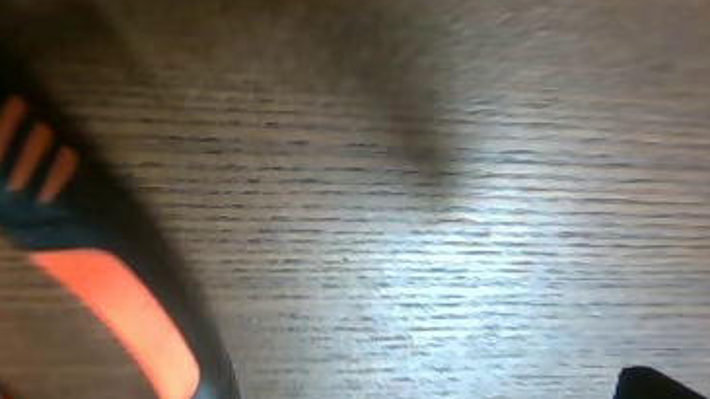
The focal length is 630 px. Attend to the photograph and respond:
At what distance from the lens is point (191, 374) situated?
103 mm

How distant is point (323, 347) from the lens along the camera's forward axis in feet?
0.42

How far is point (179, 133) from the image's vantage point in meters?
0.10

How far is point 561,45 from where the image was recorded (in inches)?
4.40

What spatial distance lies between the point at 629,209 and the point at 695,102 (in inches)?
0.93

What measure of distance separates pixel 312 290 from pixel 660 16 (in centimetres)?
8.0

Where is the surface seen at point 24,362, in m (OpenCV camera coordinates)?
(-0.062, 0.030, 0.114)

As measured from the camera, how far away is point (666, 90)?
121 millimetres

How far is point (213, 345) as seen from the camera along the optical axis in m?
0.11

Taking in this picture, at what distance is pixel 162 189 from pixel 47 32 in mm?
31

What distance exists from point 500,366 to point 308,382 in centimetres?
4.2

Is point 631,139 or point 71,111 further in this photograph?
point 631,139

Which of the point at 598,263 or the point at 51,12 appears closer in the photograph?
the point at 51,12

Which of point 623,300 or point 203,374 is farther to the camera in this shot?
point 623,300

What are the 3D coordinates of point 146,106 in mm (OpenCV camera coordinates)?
(-34, -15, 99)

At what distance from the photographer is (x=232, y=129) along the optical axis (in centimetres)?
10.4

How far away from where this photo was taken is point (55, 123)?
0.10 metres
